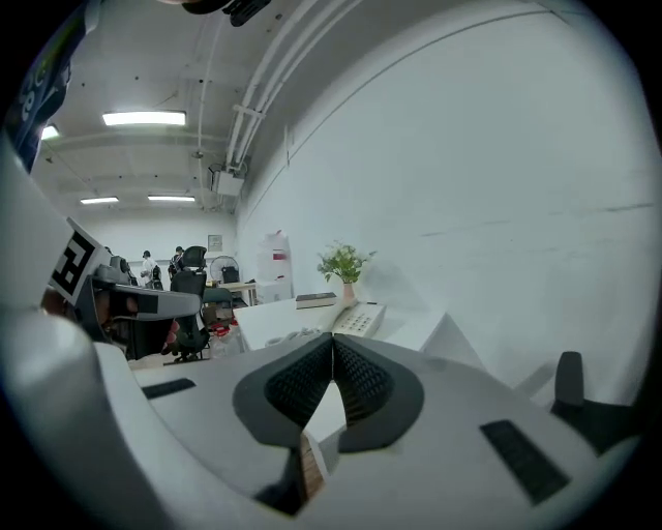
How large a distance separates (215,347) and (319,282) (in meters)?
1.041

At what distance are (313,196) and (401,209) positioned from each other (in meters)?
0.749

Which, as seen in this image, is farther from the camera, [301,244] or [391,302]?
[301,244]

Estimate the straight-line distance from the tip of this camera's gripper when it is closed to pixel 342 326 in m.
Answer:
0.380

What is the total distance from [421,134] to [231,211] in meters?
6.285

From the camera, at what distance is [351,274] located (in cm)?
67.8

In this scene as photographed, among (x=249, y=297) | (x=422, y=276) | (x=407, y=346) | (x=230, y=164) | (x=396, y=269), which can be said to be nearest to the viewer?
(x=407, y=346)

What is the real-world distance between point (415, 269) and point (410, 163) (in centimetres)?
47.0

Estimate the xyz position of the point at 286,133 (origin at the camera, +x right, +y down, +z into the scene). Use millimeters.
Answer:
(-528, -1555, 1576)

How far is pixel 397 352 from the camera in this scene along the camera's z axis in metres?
0.078

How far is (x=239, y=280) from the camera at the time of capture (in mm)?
4726

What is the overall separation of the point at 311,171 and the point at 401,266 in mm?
1042

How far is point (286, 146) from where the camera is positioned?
5.233 feet

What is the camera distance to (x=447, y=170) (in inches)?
18.31

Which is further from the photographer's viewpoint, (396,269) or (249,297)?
(249,297)

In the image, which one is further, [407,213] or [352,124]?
[352,124]

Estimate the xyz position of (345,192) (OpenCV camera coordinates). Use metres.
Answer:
(0.104, -0.408, 0.900)

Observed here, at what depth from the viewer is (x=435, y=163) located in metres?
0.494

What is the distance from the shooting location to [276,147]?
6.152ft

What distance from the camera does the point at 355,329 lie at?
423 mm

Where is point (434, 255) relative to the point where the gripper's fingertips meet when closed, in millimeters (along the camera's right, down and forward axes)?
(418, -69, 430)

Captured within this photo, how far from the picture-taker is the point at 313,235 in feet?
3.890

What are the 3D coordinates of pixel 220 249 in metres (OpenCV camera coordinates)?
(-3.819, -0.328, 4.871)

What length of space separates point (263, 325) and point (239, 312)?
30.3 centimetres

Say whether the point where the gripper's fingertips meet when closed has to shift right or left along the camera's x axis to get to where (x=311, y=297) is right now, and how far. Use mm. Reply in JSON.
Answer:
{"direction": "left", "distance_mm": 91}

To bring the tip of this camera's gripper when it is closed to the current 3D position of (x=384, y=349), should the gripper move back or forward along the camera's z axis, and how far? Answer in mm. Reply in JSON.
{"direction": "back", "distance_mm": 23}

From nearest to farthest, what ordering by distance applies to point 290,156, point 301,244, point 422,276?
1. point 422,276
2. point 301,244
3. point 290,156
